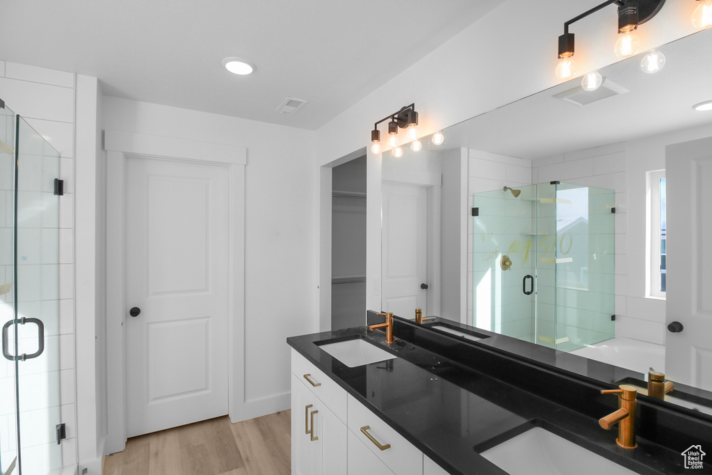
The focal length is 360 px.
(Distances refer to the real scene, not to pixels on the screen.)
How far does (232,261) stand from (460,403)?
2.06m

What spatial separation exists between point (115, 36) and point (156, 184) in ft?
3.65

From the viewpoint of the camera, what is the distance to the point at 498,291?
1.51 metres

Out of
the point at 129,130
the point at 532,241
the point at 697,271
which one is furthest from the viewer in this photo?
the point at 129,130

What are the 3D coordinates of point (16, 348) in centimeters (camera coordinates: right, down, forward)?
(-132, 43, 138)

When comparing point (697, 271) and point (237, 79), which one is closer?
point (697, 271)

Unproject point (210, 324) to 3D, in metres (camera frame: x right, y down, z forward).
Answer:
(-1.13, 0.67, 2.75)

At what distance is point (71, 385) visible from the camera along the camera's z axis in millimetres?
2033

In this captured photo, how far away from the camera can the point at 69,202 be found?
6.67ft

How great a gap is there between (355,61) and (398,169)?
0.62m

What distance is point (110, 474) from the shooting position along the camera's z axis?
2129 mm

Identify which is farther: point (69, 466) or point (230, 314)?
point (230, 314)

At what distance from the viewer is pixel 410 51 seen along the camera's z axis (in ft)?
5.82

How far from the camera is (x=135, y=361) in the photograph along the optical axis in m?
2.51

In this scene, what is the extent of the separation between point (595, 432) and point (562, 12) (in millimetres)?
1308

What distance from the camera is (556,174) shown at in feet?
4.11

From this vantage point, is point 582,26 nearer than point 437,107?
Yes

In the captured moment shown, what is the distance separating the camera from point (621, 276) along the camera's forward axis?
108 centimetres

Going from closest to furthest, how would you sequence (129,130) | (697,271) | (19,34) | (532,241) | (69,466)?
(697,271) → (532,241) → (19,34) → (69,466) → (129,130)

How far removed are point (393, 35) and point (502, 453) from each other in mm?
1682

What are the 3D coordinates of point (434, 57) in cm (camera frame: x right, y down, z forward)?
(39, -89, 177)

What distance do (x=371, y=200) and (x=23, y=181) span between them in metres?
1.71

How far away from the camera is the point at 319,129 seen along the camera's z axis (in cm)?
304
